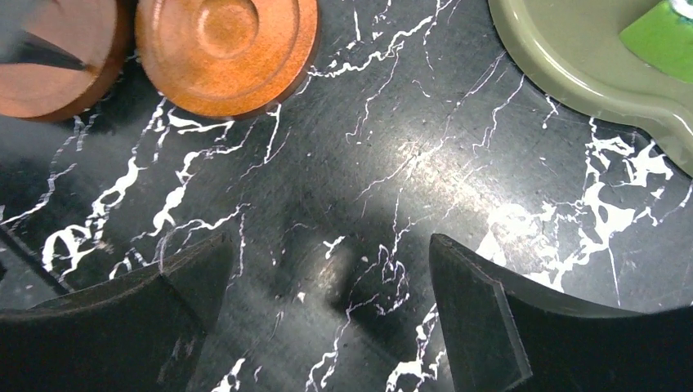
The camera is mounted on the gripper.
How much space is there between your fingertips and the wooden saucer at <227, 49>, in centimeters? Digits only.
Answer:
13.3
